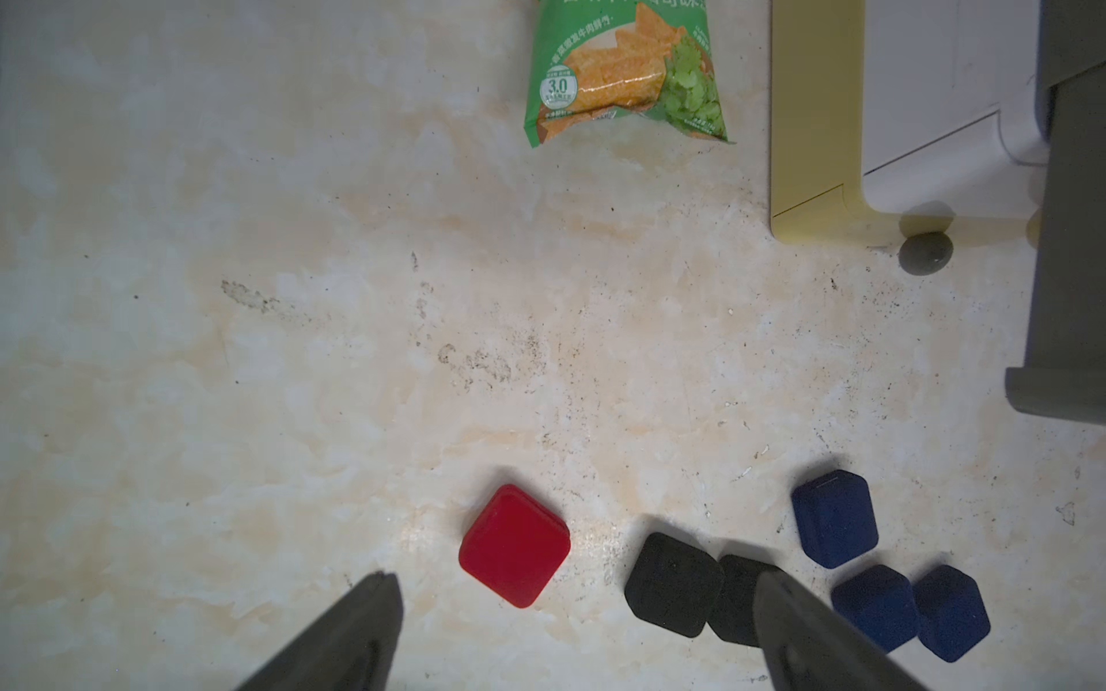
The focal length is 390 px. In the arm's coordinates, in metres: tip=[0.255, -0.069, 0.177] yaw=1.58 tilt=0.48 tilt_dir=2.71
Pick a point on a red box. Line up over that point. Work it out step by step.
Red box: at (512, 546)
Going straight down, the gripper lands at: (511, 435)
Error right in the image: about -0.002 m
Error up in the image: about -0.061 m
Image right, in the arm's axes = (cos(yaw), sin(yaw)) = (cos(1.58), sin(1.58)) = (-0.009, 1.000)
Image up, in the arm's axes = (-sin(yaw), cos(yaw)) = (-1.000, -0.009)
Move = error right * image right + error up * image up = -0.002 * (-0.009, 1.000) + (-0.061) * (-1.000, -0.009) = (0.061, -0.001) m
New position = tip + move = (0.255, -0.069) + (0.061, -0.001) = (0.316, -0.070) m
Distance to move = sqrt(0.061^2 + (-0.001)^2) = 0.061 m
Lined up to begin with (within 0.02 m)? 0.061 >= 0.02, so no
